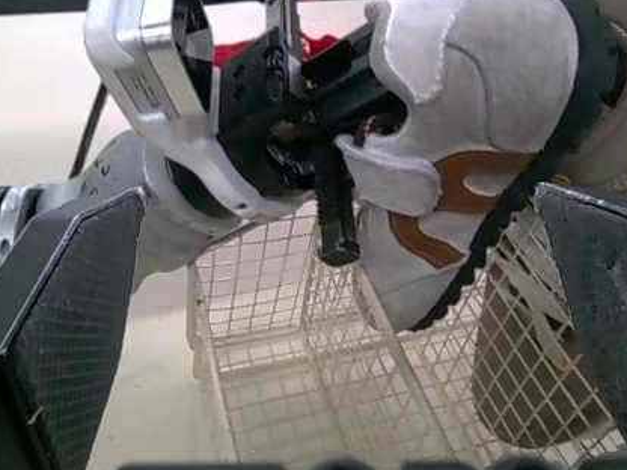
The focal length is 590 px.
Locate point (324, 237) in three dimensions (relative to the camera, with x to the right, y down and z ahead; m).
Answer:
(0.004, 0.000, 0.211)

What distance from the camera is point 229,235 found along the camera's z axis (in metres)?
0.277

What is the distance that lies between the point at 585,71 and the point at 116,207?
0.127 m

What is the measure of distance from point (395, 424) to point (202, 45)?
10.24 inches

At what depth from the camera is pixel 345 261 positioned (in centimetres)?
21.4

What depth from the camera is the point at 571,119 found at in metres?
0.159

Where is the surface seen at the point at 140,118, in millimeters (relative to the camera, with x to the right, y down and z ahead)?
(-55, -37, 182)

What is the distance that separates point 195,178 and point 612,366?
0.574 feet

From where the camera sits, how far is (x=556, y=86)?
0.154 meters

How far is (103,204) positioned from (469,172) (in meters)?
0.114

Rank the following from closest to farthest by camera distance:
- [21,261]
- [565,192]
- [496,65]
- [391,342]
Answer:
[21,261] → [565,192] → [496,65] → [391,342]

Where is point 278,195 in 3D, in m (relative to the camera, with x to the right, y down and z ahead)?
(-0.014, -0.016, 0.222)

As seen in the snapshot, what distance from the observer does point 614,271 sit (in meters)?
0.082

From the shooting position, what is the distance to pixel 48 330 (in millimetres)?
68

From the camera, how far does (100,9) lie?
16.2 centimetres

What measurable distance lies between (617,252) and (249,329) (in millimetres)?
329

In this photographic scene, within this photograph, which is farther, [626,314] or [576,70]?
[576,70]

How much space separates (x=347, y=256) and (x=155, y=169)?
85mm

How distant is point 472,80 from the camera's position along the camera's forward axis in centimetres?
15.2

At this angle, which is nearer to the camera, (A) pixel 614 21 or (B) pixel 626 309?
(B) pixel 626 309

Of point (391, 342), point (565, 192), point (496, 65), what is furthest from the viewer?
point (391, 342)

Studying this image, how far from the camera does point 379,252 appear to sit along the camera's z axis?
0.688 feet
